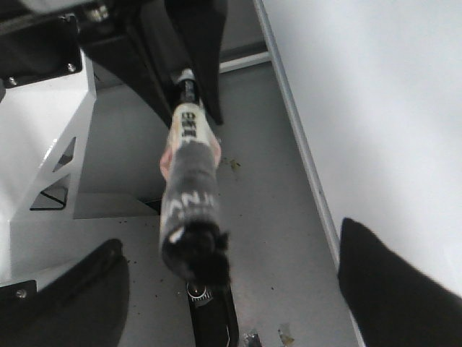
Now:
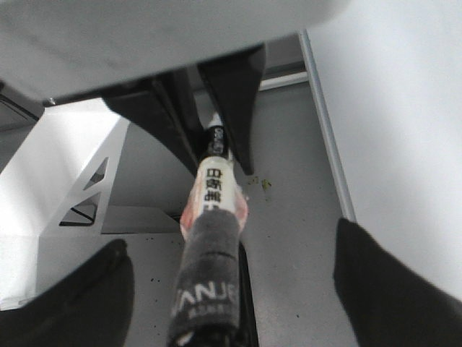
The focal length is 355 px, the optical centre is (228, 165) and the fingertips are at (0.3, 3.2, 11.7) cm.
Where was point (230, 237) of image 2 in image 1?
[207, 162]
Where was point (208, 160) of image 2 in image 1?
[182, 106]
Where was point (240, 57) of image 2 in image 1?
[205, 1]
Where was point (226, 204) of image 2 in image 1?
[201, 139]
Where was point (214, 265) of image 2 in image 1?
[196, 180]
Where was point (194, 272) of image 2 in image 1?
[179, 185]
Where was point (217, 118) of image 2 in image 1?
[186, 72]
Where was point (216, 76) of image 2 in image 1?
[185, 20]
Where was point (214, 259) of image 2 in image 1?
[196, 175]
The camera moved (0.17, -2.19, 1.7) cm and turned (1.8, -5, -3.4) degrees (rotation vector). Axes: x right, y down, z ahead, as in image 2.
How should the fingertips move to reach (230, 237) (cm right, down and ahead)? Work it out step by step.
In image 1: (207, 162)
Lens distortion: small
With the camera's turn undone = (207, 162) rotated by (-1.8, 5, 3.4) degrees = (238, 173)
Disparity in y = 173 − 237 = -64 px
Pixels from centre = 173 − 165 = 8 px
Depth = (focal length × move down − pixels from centre × move ahead) ÷ disparity = (355 × (-2.19) − 8 × 1.7) ÷ (-64) = (-777.45 − 13.6) ÷ (-64) = -791.05 ÷ (-64) = 12.4 cm
Right of the camera = (x − centre x) × depth ÷ focal length = (230 − 228) × 12.4 ÷ 355 = 0.1 cm
Down from the camera = (y − centre y) × depth ÷ focal length = (237 − 165) × 12.4 ÷ 355 = 2.5 cm
From the fingertips = (right, down, depth) − fingertips = (0.1, 2.5, 12.4) − (0.3, 3.2, 11.7) = (-0.2, -0.7, 0.7) cm
Between the fingers? maybe
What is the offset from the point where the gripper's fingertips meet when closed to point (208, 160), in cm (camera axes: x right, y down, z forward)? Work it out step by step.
In image 1: (182, 106)
Lens distortion: small
With the camera's turn undone = (182, 106) rotated by (-1.8, 5, 3.4) degrees = (217, 116)
Disparity in y = 116 − 160 = -44 px
Pixels from centre = 116 − 165 = -49 px
Depth = (focal length × move down − pixels from centre × move ahead) ÷ disparity = (355 × (-2.19) − (-49) × 1.7) ÷ (-44) = (-777.45 − (-83.3)) ÷ (-44) = -694.15 ÷ (-44) = 15.8 cm
Right of the camera = (x − centre x) × depth ÷ focal length = (208 − 228) × 15.8 ÷ 355 = -0.9 cm
Down from the camera = (y − centre y) × depth ÷ focal length = (160 − 165) × 15.8 ÷ 355 = -0.2 cm
From the fingertips = (right, down, depth) − fingertips = (-0.9, -0.2, 15.8) − (0.3, 3.2, 11.7) = (-1.2, -3.4, 4.1) cm
Between the fingers? no
